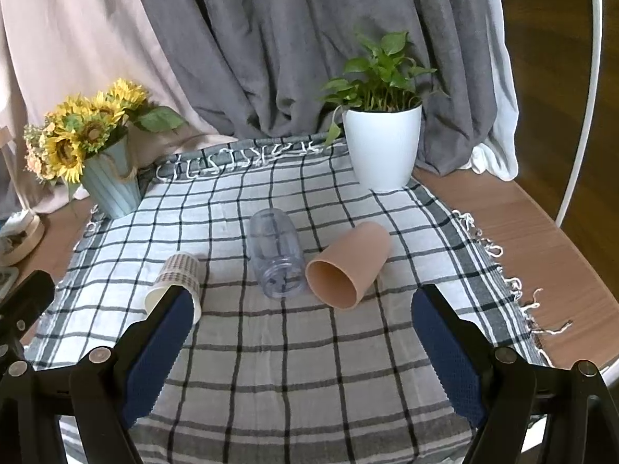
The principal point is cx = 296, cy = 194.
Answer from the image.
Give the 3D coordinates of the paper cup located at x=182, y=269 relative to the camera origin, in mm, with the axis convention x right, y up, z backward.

(-153, -85, -391)

